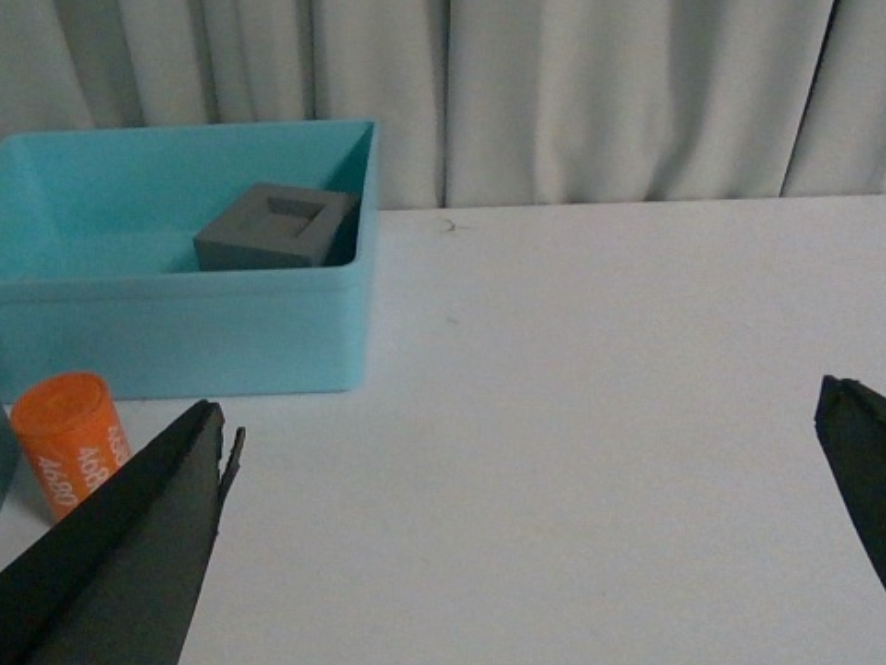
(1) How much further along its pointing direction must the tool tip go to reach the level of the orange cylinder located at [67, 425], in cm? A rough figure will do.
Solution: 18
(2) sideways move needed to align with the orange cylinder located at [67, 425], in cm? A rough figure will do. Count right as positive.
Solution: -18
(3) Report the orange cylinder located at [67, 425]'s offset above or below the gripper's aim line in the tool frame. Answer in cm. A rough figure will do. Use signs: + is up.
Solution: -18
